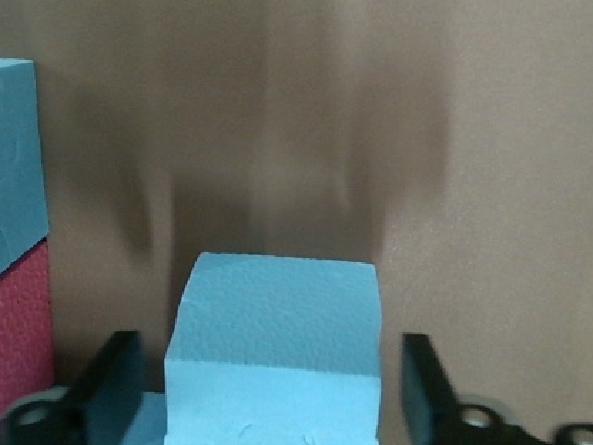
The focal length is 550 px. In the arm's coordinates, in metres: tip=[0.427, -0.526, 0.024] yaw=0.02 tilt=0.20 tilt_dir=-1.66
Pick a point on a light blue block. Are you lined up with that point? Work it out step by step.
Light blue block: at (274, 381)
Where the gripper would land: (270, 374)
Gap right in the image: about 0.003 m
Gap up in the image: about 0.019 m
Image right, in the arm's axes = (cos(yaw), sin(yaw)) = (cos(0.02), sin(0.02)) = (1.000, 0.020)
Image up, in the arm's axes = (-sin(yaw), cos(yaw)) = (-0.020, 1.000)
Move = gap right * image right + gap up * image up = 0.003 * (1.000, 0.020) + 0.019 * (-0.020, 1.000) = (0.003, 0.019) m
New position = tip + move = (0.427, -0.526) + (0.003, 0.019) = (0.430, -0.507) m
Distance to move = sqrt(0.003^2 + 0.019^2) = 0.019 m
Lined up (within 0.02 m)? 0.019 < 0.02, so yes
